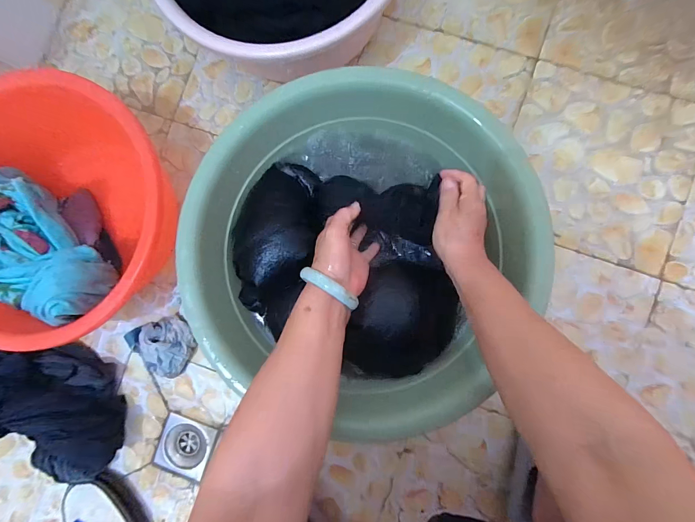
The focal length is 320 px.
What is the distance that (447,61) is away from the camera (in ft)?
1.793

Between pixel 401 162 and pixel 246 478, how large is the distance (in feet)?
1.376

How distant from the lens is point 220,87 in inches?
23.21

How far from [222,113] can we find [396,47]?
334mm

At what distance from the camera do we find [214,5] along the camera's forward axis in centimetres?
45.5

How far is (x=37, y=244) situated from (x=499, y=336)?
0.667 m

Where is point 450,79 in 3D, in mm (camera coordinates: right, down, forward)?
(178, -311, 552)

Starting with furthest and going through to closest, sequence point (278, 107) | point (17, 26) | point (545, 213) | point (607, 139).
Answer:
point (17, 26)
point (607, 139)
point (278, 107)
point (545, 213)

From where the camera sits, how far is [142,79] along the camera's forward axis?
23.69 inches

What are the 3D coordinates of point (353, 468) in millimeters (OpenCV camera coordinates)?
(9, 352, 544)

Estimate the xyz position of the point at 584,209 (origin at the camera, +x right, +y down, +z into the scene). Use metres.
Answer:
(0.384, -0.084, 0.521)

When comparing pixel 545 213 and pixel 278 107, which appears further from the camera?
pixel 278 107

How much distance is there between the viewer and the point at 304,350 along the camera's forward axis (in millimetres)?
307

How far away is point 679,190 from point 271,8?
2.225 feet

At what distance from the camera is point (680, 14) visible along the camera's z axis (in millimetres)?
507

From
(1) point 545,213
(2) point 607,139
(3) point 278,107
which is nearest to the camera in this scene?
(1) point 545,213

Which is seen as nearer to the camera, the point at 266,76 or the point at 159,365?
the point at 159,365

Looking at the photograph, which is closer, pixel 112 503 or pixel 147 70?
pixel 112 503

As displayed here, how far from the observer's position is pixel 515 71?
53.8 cm

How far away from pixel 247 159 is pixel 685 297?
0.696m

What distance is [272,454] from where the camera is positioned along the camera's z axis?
0.818 ft

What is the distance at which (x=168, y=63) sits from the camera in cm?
59.9

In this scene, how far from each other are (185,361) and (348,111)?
0.483 meters
